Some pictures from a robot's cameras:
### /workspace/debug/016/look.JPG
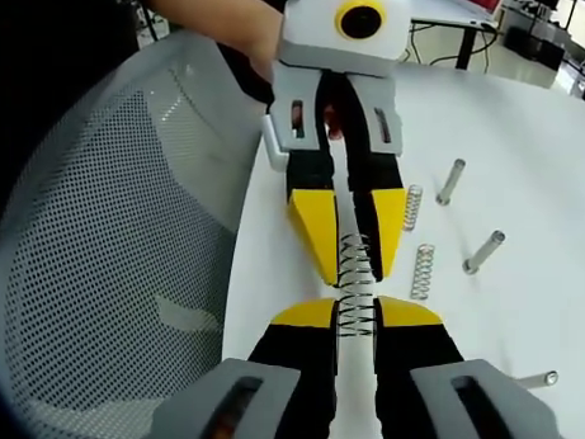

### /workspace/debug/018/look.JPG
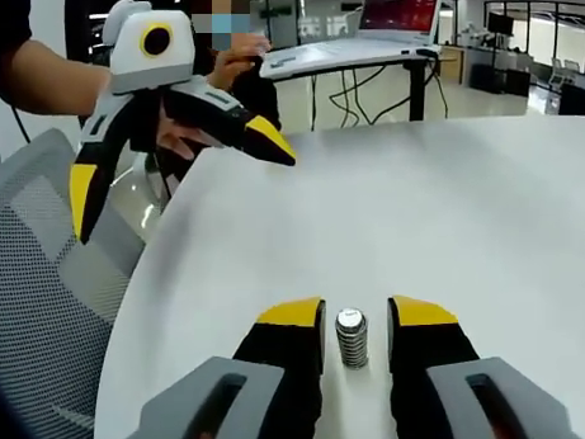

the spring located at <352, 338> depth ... 12 centimetres
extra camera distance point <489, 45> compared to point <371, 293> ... 300 centimetres
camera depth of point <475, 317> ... 15 centimetres
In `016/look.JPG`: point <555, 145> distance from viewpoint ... 30 centimetres
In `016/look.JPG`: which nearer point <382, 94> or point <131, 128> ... Point <382, 94>
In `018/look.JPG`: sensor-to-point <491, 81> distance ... 337 centimetres
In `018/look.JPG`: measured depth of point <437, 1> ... 24 centimetres
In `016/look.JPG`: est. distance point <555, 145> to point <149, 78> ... 62 centimetres
